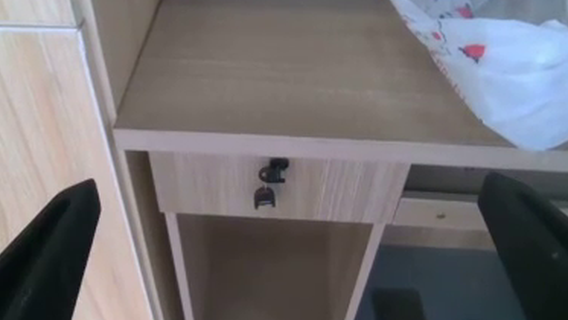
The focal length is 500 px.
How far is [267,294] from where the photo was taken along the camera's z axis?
36.69 inches

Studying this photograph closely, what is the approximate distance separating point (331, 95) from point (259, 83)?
76mm

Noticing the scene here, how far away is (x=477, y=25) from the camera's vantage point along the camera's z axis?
468mm

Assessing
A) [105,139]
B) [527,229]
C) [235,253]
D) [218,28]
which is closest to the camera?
[527,229]

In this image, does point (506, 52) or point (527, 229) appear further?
point (506, 52)

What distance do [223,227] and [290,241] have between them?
0.142 meters

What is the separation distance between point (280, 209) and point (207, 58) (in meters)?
0.187

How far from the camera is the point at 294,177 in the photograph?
1.751 feet

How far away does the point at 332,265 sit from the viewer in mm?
917

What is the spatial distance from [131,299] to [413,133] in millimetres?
432

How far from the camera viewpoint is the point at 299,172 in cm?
52.9

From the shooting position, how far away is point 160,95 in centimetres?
51.7

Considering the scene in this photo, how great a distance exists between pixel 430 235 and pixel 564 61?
29.20 inches

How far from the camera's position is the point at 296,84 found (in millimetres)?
545

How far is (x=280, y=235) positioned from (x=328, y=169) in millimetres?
523

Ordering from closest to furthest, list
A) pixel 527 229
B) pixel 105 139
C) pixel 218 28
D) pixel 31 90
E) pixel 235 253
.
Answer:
pixel 527 229, pixel 31 90, pixel 105 139, pixel 218 28, pixel 235 253

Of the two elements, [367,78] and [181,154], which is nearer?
[181,154]

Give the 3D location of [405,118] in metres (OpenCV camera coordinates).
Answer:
(0.119, -0.040, 0.518)

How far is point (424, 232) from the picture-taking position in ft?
3.756

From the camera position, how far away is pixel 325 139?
1.599 ft

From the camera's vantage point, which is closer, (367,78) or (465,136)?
(465,136)

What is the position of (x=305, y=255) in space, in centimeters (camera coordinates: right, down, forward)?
(4.1, 19.2, 99.8)

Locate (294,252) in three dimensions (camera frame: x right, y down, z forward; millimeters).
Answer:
(20, 187, 1001)
